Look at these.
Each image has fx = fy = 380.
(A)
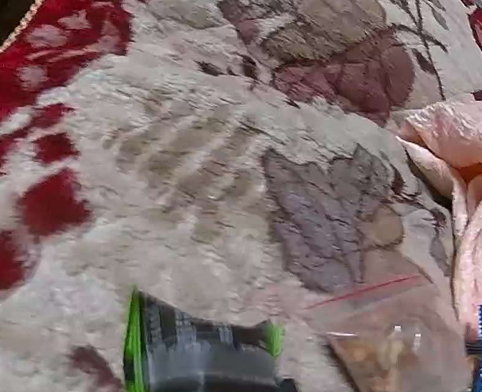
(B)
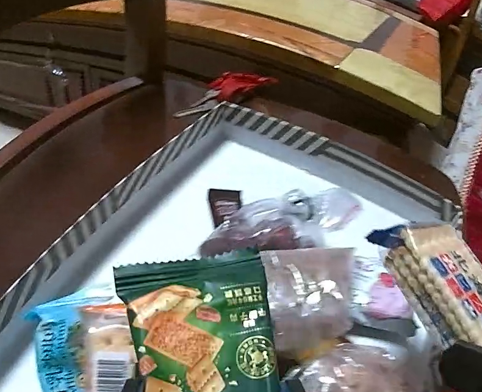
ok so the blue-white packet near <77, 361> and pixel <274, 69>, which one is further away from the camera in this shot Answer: pixel <274, 69>
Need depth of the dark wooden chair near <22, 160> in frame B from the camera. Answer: approx. 12.0 inches
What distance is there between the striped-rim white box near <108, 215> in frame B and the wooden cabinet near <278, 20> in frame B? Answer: approx. 22.5 inches
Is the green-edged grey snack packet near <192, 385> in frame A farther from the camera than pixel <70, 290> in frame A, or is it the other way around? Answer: pixel <70, 290> in frame A
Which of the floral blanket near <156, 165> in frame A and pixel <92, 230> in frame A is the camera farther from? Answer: the floral blanket near <156, 165> in frame A
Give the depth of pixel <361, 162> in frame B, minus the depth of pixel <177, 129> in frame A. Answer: 4.5 inches
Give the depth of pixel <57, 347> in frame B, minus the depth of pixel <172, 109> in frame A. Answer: -1.9 inches
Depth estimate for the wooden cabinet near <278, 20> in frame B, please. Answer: approx. 25.8 inches
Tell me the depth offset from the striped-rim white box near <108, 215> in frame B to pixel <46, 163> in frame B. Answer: approx. 3.0 inches
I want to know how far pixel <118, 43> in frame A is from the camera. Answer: approx. 9.0 inches
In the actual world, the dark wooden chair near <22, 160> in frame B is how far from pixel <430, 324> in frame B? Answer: approx. 13.2 inches
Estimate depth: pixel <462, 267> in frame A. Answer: approx. 8.3 inches
